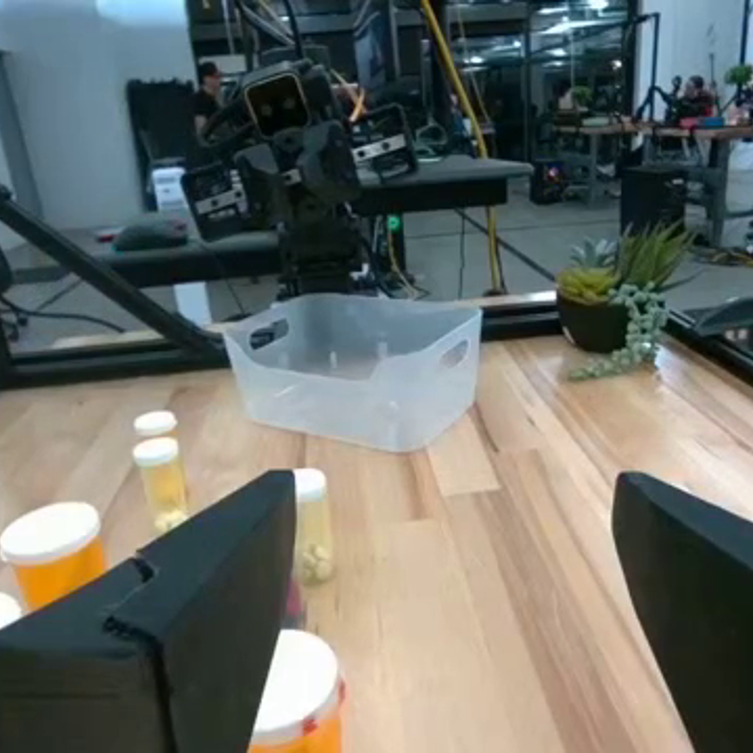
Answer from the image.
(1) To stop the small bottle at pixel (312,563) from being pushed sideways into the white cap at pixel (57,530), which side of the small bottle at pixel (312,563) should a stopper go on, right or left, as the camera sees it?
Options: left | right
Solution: left
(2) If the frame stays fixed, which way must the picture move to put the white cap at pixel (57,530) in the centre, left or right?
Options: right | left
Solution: right
